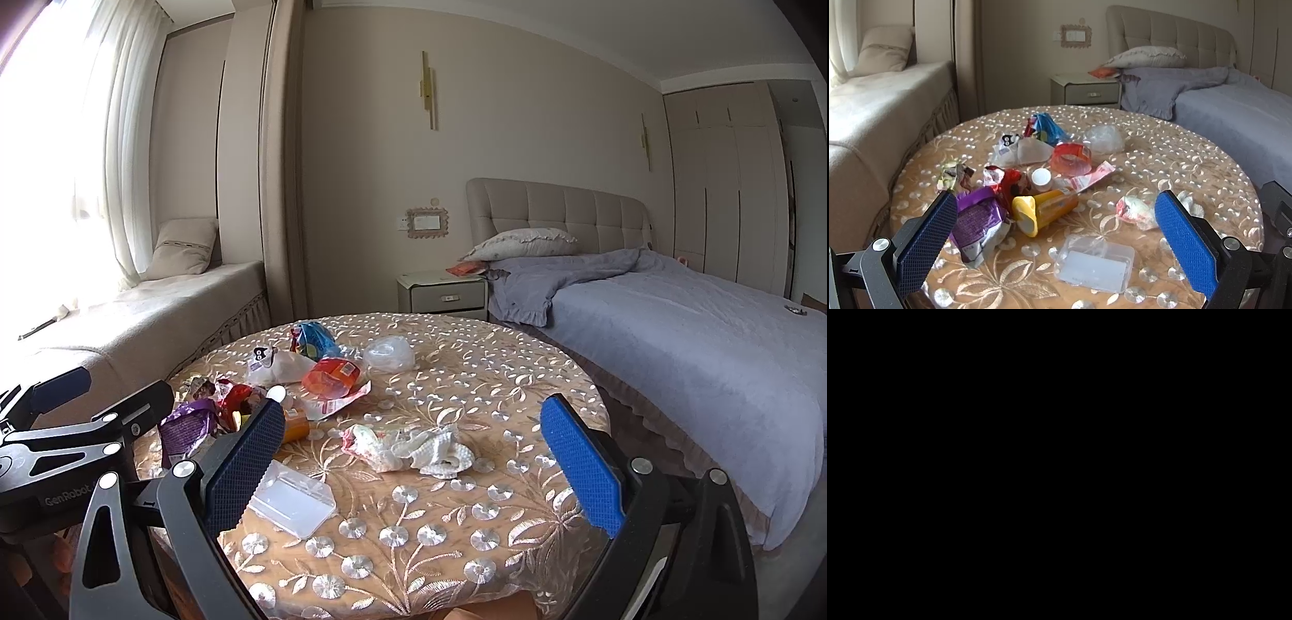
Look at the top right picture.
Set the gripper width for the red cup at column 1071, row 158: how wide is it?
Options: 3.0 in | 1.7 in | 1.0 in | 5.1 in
3.0 in

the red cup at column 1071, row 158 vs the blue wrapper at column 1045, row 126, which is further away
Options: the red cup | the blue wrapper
the blue wrapper

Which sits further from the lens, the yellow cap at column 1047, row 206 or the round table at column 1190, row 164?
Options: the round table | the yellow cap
the round table

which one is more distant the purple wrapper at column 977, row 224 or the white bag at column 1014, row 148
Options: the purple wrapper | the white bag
the white bag

